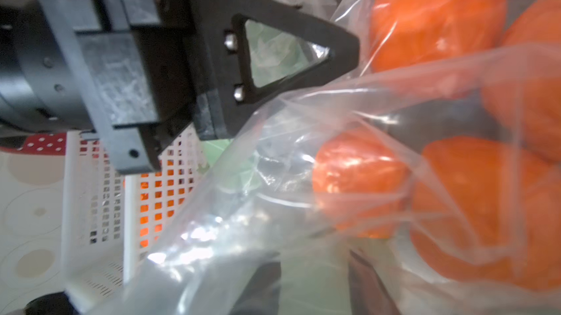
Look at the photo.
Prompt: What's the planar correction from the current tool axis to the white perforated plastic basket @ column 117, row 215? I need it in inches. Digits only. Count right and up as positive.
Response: [-13.1, -7.4]

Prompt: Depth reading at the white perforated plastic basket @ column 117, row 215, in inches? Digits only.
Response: 14.6

